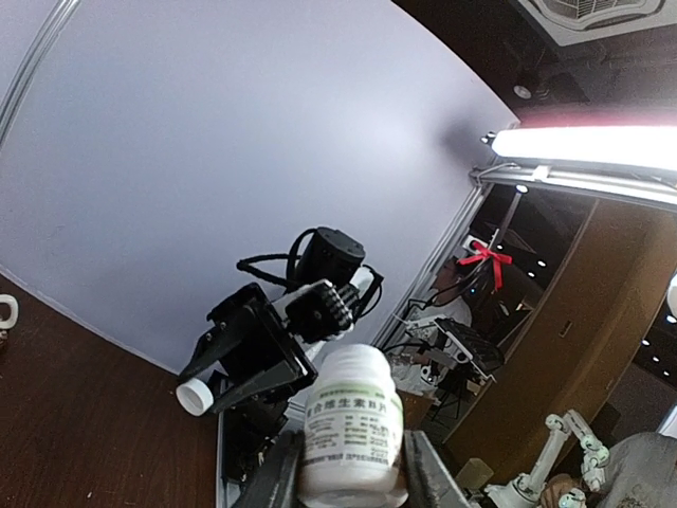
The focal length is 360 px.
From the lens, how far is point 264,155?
26.42 inches

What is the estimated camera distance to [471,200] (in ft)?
2.642

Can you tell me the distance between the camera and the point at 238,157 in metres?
0.659

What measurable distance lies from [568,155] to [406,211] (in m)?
0.379

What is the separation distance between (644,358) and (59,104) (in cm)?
448.8

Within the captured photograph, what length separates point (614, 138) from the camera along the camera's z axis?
39.4cm

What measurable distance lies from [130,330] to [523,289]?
13.160 feet

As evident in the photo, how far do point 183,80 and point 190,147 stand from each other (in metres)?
0.140

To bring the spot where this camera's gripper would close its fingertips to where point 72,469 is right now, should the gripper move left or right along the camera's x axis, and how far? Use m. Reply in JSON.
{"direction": "left", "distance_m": 0.369}

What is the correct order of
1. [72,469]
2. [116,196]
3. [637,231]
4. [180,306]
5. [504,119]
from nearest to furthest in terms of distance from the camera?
[72,469]
[116,196]
[180,306]
[504,119]
[637,231]

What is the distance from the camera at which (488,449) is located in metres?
2.457

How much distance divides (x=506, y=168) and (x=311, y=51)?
0.475 metres

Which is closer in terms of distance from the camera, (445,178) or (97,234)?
(97,234)

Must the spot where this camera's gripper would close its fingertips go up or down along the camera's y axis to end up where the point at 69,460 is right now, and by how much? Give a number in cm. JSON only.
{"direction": "down", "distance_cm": 21.3}

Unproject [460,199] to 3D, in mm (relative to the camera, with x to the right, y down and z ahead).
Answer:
(267, -155, 810)

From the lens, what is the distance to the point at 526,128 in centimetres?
58.7

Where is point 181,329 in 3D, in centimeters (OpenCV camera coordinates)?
(-36.5, 14.2, 71.2)

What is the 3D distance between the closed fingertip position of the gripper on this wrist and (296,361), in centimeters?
19.8

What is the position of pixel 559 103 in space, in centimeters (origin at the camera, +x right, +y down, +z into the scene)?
(166.7, -127.8, 228.4)

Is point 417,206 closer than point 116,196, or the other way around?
point 116,196

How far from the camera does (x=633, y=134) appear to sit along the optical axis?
1.178 feet

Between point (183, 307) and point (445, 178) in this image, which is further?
point (445, 178)

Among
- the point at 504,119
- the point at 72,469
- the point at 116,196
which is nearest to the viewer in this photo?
the point at 72,469

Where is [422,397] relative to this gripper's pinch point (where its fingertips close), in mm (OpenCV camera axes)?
(205, 315, 836)

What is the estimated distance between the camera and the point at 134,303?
670mm

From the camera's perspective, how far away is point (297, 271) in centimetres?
35.6

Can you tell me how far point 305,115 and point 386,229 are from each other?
30.0cm
